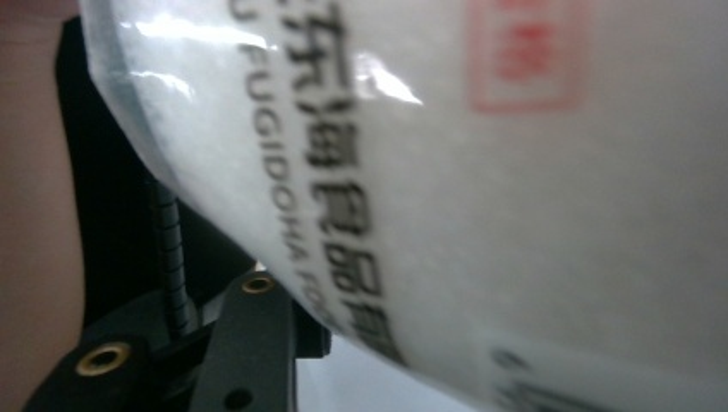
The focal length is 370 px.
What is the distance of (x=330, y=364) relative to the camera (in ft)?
0.84

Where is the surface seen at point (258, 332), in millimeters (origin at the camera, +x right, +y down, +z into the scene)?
(-21, 25, 73)

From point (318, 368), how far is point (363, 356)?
3.5cm

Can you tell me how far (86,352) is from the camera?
0.07m

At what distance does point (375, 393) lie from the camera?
22.6cm

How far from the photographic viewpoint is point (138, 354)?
0.07 metres

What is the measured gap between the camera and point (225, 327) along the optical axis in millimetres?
74

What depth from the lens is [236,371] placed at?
0.06 m

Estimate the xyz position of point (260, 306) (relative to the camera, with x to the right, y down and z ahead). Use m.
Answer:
(-0.022, 0.022, 0.081)

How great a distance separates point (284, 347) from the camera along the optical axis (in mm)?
70

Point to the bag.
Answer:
[479, 187]

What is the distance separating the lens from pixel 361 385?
0.767ft
